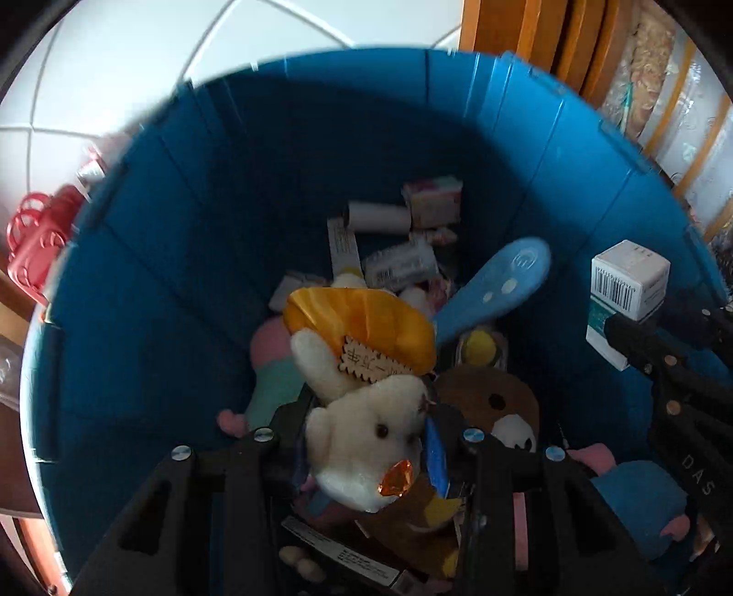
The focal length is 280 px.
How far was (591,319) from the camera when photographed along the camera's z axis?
11.0 cm

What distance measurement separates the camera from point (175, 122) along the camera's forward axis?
0.519 feet

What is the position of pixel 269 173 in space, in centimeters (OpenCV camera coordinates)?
(-13.3, -18.7, 34.1)

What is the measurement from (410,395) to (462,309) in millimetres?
105

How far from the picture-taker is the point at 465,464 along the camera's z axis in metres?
0.066

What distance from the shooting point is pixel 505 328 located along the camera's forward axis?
32.7cm

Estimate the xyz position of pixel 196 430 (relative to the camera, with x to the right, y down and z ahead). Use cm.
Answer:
(-11.7, 8.3, 15.7)

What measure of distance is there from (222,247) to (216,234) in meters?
0.015

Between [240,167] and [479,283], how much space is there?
30.0cm

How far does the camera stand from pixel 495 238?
0.361 meters

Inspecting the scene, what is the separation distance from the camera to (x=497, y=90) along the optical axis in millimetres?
252

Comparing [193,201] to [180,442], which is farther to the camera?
[193,201]

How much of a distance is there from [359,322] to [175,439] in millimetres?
141

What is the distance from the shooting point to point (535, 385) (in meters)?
0.288

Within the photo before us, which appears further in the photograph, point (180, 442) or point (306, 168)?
point (306, 168)

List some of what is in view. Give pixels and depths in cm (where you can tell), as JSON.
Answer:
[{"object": "white tube", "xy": [377, 218], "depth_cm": 39.7}, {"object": "orange bow", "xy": [359, 322], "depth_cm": 11.2}, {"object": "red toy basket", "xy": [37, 239]}, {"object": "blue bin", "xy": [151, 275], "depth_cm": 14.2}]

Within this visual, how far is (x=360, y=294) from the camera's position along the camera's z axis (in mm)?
116

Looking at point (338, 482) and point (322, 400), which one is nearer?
point (338, 482)
